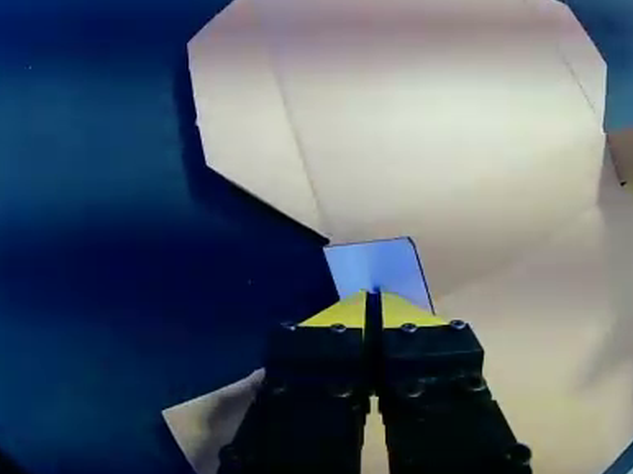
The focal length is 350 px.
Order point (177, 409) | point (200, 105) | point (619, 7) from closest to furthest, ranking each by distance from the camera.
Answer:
point (177, 409) → point (200, 105) → point (619, 7)

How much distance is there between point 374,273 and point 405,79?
0.095 metres

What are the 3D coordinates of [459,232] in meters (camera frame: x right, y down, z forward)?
(0.062, -0.001, 0.143)

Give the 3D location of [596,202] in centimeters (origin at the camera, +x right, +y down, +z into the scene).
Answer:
(16.1, -1.2, 15.3)

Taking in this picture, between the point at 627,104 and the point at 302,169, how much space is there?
0.249 meters

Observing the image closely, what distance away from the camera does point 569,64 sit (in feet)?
0.534

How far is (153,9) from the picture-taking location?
0.463 feet

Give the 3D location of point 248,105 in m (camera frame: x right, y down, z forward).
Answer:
(-0.030, -0.054, 0.138)

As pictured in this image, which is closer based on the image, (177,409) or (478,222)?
(177,409)

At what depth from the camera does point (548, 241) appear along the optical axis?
0.147 meters

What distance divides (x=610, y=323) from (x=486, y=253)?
0.106 m

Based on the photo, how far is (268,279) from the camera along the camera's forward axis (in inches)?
5.27

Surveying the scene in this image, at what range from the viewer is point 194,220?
0.134 meters

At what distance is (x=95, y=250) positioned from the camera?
0.128 m

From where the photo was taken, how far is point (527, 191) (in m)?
0.149

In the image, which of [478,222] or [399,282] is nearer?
[399,282]

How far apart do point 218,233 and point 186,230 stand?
14 millimetres

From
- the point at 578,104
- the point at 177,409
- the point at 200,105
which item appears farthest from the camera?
the point at 578,104

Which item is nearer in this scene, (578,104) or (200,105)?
(200,105)

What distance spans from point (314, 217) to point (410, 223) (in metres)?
0.040

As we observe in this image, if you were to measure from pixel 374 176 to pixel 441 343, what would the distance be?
0.272ft

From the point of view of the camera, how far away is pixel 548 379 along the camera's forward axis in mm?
139

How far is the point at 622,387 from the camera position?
14.2 cm
